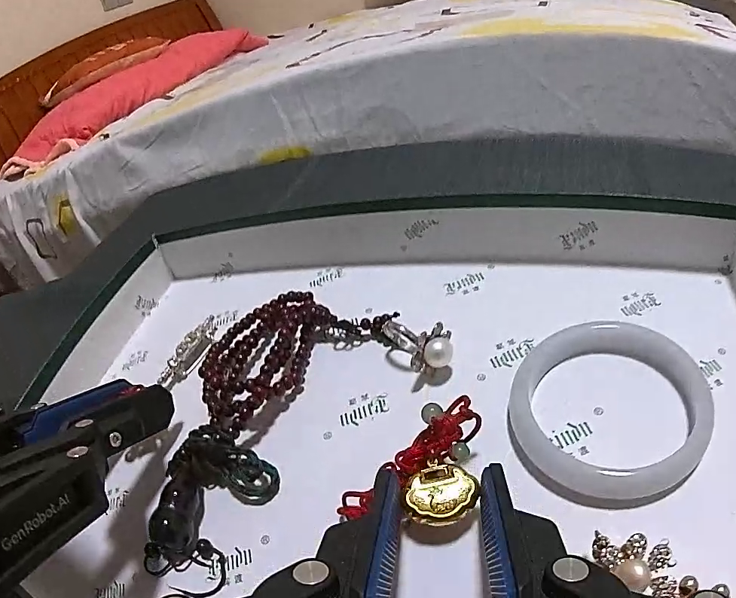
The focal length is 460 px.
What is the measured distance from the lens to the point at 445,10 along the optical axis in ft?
2.902

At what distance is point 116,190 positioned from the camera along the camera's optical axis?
2.153 ft

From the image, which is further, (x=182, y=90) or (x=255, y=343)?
(x=182, y=90)

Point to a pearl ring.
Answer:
[426, 346]

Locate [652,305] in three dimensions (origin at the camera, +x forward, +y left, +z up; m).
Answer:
(0.162, -0.113, 0.001)

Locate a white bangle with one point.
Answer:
(612, 413)

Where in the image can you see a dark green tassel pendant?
(185,505)

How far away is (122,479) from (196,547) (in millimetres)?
63

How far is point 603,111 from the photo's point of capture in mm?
349

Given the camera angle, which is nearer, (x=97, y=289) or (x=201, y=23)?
(x=97, y=289)

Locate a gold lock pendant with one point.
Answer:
(438,493)

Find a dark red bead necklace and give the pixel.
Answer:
[261, 355]

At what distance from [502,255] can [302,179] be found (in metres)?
0.263

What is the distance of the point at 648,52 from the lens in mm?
307

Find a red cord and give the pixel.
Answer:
(447,426)

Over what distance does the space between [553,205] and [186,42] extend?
5.123ft

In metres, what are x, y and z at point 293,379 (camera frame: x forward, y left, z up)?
(0.176, 0.029, -0.031)

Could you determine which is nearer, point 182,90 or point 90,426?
point 90,426

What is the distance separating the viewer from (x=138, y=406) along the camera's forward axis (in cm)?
15.1

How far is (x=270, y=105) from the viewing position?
19.57 inches

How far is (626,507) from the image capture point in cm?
10.6

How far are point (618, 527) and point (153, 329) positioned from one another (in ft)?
0.826

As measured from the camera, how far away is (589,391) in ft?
0.462
